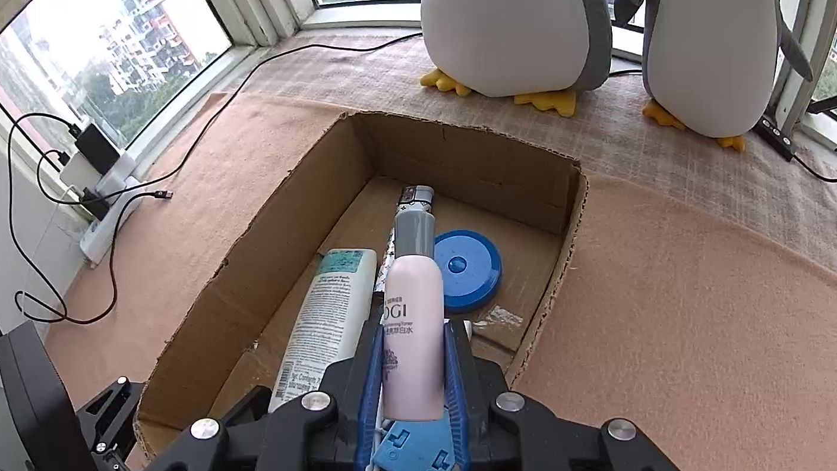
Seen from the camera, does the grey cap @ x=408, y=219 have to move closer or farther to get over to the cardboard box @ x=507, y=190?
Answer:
Farther
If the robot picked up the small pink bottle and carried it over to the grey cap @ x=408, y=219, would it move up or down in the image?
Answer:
Up
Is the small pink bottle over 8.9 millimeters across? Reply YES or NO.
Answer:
YES
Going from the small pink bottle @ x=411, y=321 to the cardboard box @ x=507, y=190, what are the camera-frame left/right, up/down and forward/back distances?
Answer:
Right by 58 millimeters, then up by 55 millimeters, then forward by 105 millimeters
